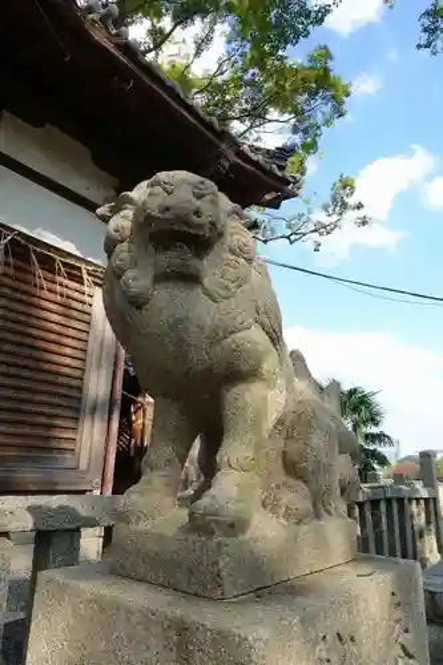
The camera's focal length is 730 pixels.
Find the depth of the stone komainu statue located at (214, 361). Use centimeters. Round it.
roughly 170 centimeters

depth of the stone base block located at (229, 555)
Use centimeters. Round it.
roughly 154 centimeters

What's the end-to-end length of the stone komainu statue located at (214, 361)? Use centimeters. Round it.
roughly 86 centimeters

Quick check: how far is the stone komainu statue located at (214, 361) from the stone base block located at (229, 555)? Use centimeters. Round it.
roughly 43 centimeters

